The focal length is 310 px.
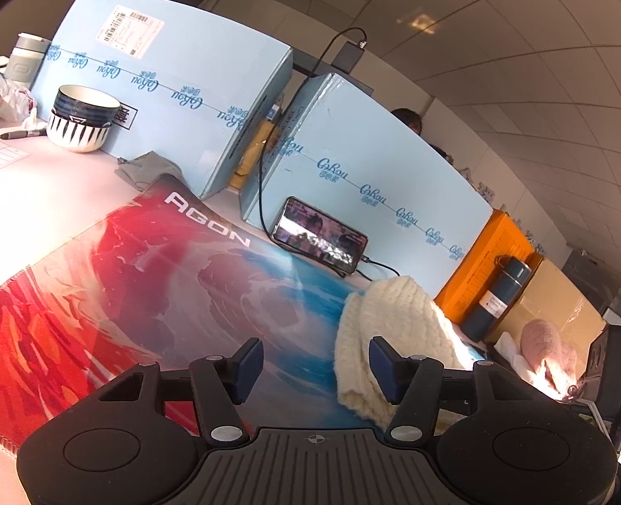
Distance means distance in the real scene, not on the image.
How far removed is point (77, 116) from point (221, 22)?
0.785 ft

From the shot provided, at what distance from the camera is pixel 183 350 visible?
0.167 metres

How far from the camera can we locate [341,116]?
1.396ft

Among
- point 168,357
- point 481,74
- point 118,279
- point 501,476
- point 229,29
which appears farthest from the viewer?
point 481,74

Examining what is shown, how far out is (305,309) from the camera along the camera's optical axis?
30.9 cm

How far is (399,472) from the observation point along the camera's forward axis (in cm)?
4.6

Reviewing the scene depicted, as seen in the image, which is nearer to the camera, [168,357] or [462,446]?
[462,446]

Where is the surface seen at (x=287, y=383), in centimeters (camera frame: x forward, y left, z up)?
(19.2, 1.6, -8.7)

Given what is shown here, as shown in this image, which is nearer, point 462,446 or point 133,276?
point 462,446

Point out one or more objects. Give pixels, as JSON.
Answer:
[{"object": "garment", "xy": [403, 315]}]

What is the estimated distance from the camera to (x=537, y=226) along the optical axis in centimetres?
427.6

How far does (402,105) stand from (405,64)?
24.86 inches

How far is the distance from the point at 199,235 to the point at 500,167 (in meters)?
4.908

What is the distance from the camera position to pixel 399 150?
0.471m

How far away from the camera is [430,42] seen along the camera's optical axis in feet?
7.798

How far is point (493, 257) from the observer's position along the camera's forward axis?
607 mm

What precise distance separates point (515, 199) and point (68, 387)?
535.1 cm

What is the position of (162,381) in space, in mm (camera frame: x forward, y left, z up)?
(86, 49, -41)
